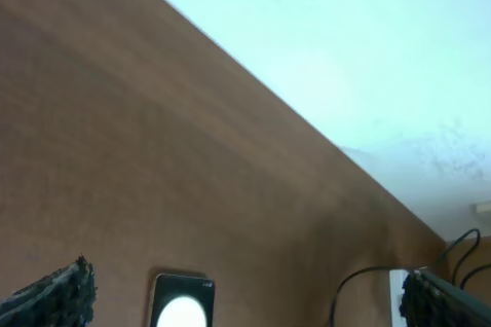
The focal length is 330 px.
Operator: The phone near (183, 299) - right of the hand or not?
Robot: No.
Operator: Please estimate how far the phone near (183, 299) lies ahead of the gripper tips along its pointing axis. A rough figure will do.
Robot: 6 in.
